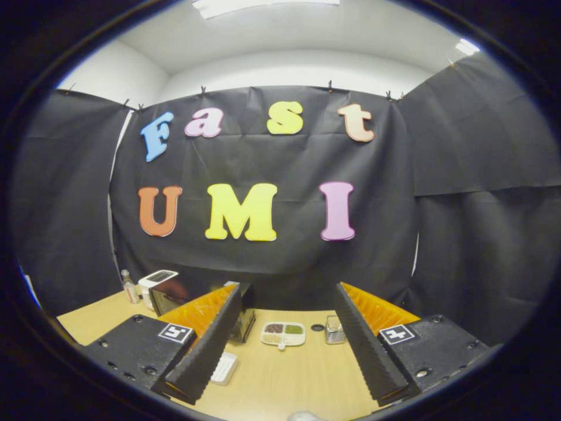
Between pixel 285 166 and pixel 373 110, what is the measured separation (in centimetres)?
65.3

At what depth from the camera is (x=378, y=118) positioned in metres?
0.822

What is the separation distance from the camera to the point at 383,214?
2.625 feet

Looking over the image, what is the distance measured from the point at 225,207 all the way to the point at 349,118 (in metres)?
0.842

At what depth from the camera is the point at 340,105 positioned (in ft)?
2.842

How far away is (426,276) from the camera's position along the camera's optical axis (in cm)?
62.7

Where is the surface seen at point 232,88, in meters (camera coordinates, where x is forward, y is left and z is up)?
(0.930, 0.323, 0.904)

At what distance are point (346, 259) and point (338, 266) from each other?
0.165ft

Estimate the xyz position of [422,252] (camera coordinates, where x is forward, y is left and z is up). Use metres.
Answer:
(0.694, -0.683, -0.231)

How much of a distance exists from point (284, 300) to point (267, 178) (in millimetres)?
685

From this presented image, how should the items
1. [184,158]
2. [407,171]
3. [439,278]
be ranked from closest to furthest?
[439,278] → [407,171] → [184,158]

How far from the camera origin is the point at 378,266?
777 mm

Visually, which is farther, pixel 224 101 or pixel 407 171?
pixel 224 101

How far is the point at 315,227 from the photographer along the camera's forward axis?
2.753 feet

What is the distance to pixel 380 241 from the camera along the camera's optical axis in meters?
0.791

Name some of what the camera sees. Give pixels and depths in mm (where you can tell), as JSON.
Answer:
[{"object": "toaster oven", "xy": [243, 318], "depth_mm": 520}, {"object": "worktop", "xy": [286, 380]}, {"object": "food tray", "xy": [283, 334], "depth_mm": 544}]

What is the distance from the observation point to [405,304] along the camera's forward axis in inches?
27.84

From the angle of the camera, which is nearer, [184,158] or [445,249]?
[445,249]
